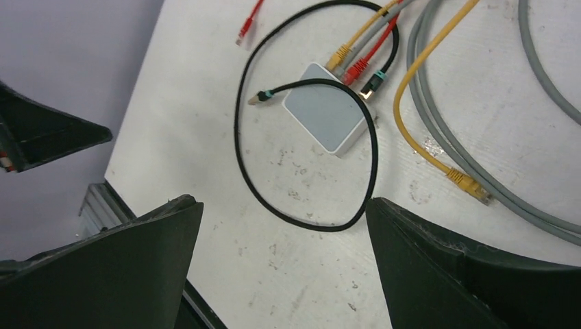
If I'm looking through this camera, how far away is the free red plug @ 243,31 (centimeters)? The free red plug @ 243,31 is at a depth of 43.8 centimeters.
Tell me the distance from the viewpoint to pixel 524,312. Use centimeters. Along the camera's viewing axis, pixel 524,312 is 5.4 centimeters out.
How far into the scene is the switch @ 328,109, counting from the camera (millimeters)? The switch @ 328,109 has a depth from the camera of 343 millimeters.
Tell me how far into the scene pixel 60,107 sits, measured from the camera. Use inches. Pixel 60,107 appears at a camera distance of 22.9 inches.
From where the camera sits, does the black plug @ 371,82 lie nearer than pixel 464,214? no
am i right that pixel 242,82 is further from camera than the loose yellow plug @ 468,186 yes
